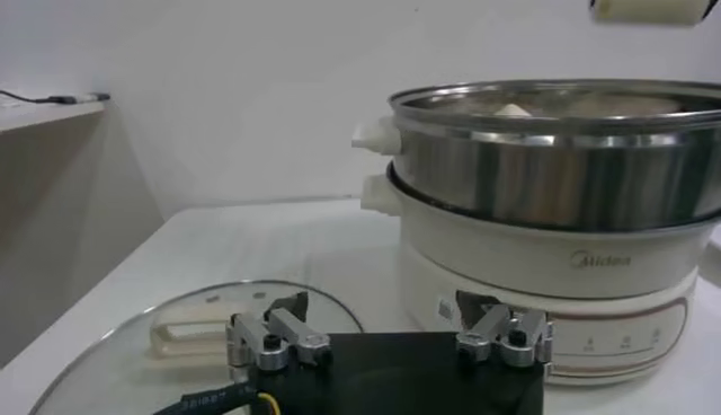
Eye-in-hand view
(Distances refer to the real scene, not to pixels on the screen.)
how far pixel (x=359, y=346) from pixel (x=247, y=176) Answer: About 24.1 inches
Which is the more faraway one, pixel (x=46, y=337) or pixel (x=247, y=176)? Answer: Pixel (x=247, y=176)
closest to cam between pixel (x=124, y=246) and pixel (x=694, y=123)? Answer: Pixel (x=694, y=123)
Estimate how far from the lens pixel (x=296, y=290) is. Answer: About 17.7 inches
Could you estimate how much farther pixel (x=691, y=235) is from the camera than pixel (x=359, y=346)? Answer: About 2.9 inches
